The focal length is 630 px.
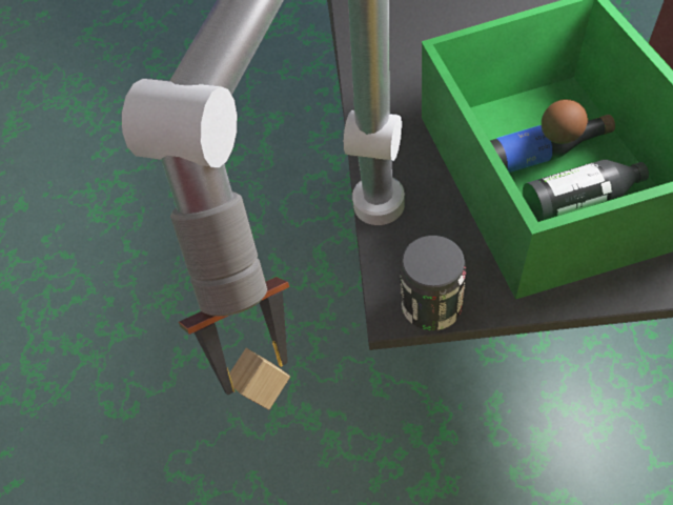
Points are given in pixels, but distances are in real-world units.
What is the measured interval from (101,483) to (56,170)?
1.115m

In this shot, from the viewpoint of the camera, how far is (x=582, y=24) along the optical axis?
3.488ft

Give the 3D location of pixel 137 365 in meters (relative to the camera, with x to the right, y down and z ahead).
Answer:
(-0.543, 0.308, 1.686)

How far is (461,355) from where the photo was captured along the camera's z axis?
160.1 centimetres

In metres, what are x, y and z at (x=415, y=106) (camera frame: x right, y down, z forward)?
(0.147, -0.271, 1.172)

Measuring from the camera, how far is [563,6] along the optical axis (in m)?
1.021

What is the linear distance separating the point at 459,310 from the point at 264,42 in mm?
1766

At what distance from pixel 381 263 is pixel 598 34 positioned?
0.521 meters

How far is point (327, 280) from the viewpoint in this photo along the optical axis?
176.6 centimetres

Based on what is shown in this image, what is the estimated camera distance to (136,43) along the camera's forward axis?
2.462 meters

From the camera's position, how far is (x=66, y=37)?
8.339 feet

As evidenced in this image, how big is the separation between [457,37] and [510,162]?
0.712 ft

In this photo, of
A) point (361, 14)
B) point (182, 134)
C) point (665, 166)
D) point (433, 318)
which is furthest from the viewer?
point (665, 166)

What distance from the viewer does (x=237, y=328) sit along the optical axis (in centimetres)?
171.4

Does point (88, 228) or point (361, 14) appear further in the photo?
point (88, 228)

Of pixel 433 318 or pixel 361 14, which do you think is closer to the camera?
pixel 361 14

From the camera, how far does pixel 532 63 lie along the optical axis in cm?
110.4
